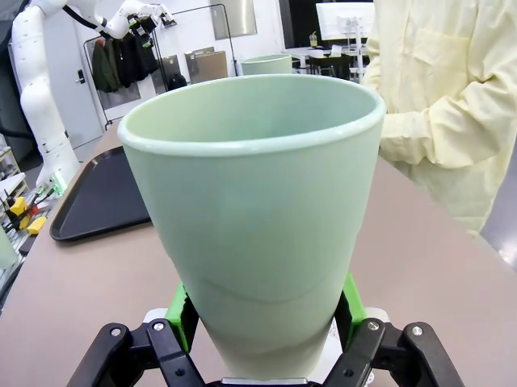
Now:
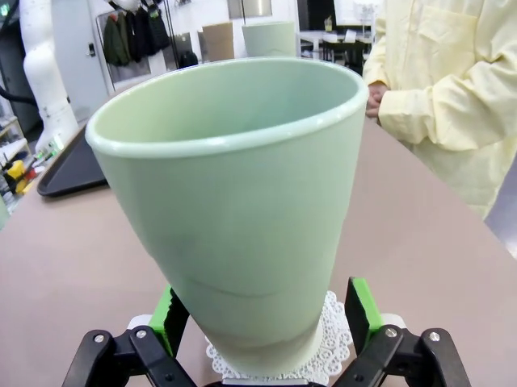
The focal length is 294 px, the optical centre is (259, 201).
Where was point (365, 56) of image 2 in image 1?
[352, 69]
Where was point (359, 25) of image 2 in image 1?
[344, 38]
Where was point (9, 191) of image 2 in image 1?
[12, 228]
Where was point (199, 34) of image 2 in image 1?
[186, 56]
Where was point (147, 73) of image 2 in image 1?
[137, 98]
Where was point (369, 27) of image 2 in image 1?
[354, 40]
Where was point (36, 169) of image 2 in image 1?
[39, 206]
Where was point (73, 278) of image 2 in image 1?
hidden
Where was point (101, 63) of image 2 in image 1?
[91, 89]
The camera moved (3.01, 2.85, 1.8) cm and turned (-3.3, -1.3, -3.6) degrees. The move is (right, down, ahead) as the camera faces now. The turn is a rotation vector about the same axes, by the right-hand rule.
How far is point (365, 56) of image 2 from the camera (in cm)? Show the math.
In image 1: (352, 69)
Lens distortion: too large to triangulate
Estimated depth ≈ 260.7 cm
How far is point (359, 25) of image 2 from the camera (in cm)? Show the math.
In image 1: (344, 38)
Lens distortion: too large to triangulate
Estimated depth ≈ 261.9 cm
